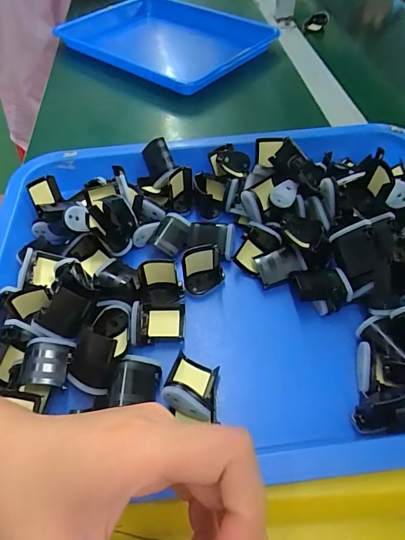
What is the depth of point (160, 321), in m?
0.30
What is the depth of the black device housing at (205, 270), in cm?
32.8
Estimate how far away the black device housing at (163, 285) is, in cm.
31.4
